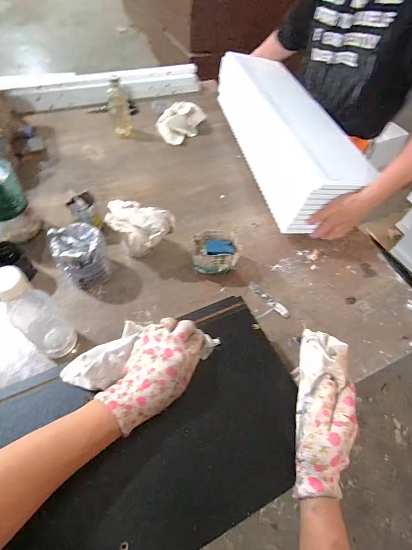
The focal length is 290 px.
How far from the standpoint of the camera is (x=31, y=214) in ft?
2.119

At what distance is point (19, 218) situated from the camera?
2.038 feet

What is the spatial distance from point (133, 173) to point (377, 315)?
0.756 meters

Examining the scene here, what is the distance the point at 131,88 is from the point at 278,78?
555 mm

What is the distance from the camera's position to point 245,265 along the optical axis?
26.72 inches

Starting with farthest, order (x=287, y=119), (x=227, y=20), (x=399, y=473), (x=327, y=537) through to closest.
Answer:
(x=227, y=20), (x=399, y=473), (x=287, y=119), (x=327, y=537)

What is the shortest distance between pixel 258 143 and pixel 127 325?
2.166 feet

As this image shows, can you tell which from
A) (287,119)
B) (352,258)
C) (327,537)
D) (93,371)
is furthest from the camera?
(287,119)

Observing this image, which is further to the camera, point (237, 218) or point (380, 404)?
point (380, 404)

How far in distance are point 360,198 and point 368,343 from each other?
30.6 cm

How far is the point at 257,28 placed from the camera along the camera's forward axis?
1.950m

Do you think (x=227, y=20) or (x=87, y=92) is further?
(x=227, y=20)

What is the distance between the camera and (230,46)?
2.088 m

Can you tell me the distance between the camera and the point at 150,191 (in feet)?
2.712

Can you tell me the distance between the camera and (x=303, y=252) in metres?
0.718

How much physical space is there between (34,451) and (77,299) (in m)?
0.339

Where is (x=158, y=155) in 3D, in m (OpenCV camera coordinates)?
(-0.156, -0.391, 0.946)

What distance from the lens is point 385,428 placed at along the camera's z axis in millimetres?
1338

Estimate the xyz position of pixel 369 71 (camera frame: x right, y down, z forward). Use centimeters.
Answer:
(37.5, -46.4, 66.1)

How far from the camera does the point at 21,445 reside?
28.4cm

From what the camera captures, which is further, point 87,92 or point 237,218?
point 87,92

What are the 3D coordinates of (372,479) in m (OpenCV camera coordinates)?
(0.699, 0.857, 1.215)

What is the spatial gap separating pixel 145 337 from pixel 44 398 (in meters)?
0.162
